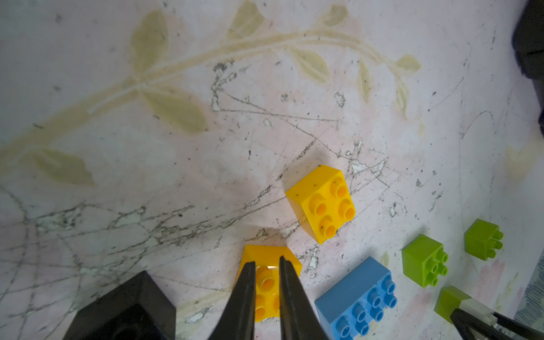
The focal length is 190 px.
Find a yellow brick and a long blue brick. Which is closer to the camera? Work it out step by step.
Yellow brick: at (320, 199), depth ~ 10.6 cm
Long blue brick: at (354, 302), depth ~ 14.2 cm
Compare the depths: 10.6 < 14.2
Closer to the camera: yellow brick
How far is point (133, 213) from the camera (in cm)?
8.9
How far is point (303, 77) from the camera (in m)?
0.11
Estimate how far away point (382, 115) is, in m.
0.14
